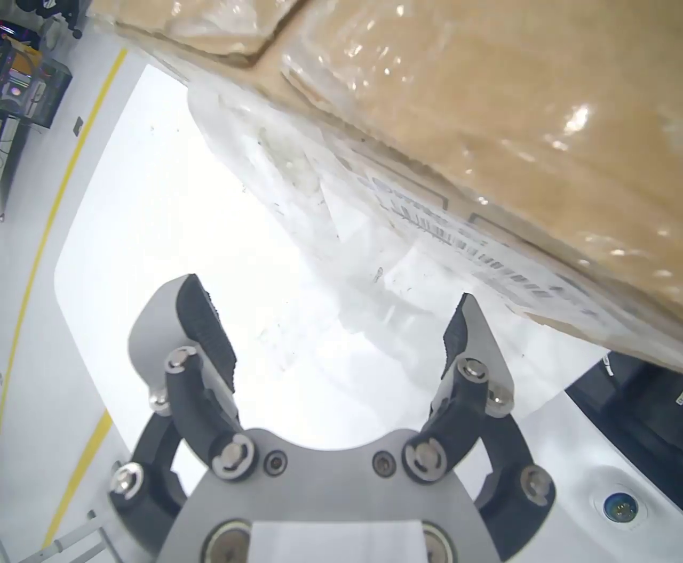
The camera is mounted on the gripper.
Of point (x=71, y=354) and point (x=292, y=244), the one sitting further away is point (x=71, y=354).
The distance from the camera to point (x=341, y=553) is 4.4 centimeters.
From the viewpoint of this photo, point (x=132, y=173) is 33.7 centimeters away.
